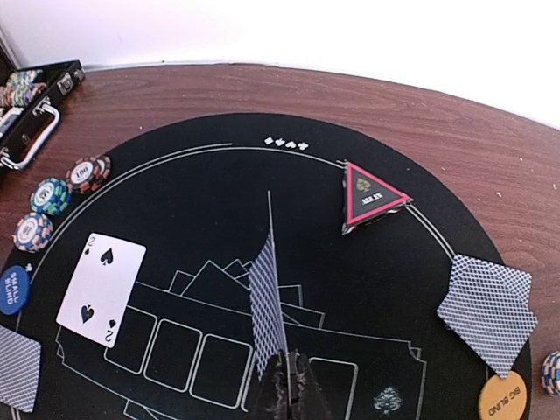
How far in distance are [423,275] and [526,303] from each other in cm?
10.7

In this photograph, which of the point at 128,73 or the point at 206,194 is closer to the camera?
the point at 206,194

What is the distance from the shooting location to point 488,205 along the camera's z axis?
0.25m

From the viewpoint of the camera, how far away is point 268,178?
25.4cm

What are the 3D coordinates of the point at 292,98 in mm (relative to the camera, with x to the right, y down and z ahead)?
(9, -122, 319)

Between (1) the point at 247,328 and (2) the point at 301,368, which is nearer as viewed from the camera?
(2) the point at 301,368

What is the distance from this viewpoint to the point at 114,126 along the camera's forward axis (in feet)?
0.98

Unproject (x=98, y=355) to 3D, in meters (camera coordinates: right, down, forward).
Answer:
(-0.137, 0.109, 0.170)

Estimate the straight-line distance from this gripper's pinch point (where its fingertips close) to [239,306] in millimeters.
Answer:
110

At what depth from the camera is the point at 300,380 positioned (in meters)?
0.07

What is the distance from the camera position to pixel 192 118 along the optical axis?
11.70 inches

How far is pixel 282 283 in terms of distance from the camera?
0.678 ft

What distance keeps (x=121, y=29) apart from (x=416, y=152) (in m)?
0.43

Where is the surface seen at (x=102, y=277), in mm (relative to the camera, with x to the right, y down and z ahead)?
(-145, 56, 202)

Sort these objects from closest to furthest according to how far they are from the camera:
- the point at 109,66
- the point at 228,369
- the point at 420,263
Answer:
the point at 228,369 < the point at 420,263 < the point at 109,66

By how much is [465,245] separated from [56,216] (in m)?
0.38

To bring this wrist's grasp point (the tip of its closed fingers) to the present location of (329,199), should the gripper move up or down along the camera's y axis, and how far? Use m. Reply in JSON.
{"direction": "up", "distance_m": 0.061}

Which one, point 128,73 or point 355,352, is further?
point 128,73

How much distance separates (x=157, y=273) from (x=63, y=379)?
0.395 feet

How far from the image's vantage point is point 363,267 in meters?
0.21

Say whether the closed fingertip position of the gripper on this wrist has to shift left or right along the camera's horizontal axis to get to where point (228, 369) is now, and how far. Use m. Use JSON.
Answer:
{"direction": "left", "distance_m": 0.038}

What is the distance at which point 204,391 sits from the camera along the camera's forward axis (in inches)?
6.47

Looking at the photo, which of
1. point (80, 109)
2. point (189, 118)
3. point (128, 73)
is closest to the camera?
point (189, 118)

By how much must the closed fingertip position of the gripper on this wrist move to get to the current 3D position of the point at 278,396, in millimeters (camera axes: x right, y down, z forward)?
(-3, -6, -26)

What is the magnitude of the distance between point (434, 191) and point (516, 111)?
26.7 cm

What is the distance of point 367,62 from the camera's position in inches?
13.55

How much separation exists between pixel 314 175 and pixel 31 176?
1.077 feet
